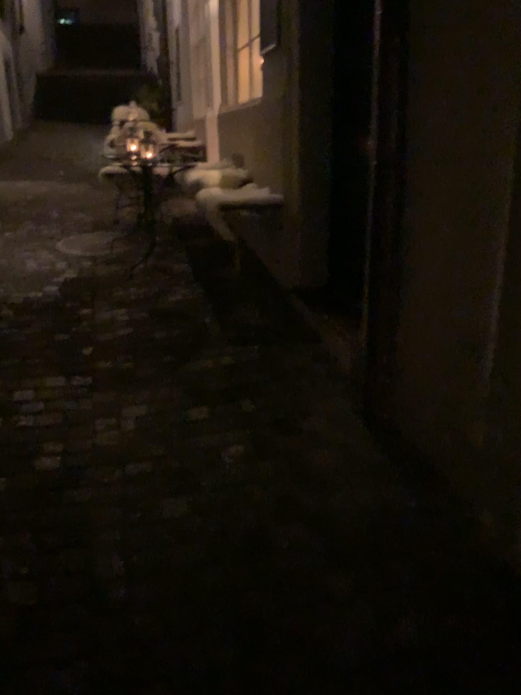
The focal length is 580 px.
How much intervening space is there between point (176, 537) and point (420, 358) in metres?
0.99

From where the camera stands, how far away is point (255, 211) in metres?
3.93

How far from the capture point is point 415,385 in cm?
206

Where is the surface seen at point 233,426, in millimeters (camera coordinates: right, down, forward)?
(-103, 342, 2316)

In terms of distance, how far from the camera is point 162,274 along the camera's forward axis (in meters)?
4.10

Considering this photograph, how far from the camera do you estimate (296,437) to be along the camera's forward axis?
224 centimetres

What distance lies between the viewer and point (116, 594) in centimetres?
159

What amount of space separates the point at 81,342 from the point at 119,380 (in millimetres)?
516

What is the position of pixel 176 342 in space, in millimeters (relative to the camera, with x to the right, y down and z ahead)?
(-435, 12, 3066)

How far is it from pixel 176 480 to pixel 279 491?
0.36 meters

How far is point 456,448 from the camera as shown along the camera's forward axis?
6.06ft

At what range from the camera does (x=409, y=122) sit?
1.91m

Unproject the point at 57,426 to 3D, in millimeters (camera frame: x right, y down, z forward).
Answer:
(-811, 346, 2344)

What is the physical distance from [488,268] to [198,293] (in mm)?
2374

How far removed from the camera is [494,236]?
1.52 meters

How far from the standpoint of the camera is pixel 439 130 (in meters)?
1.74

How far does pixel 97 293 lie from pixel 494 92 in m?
2.86
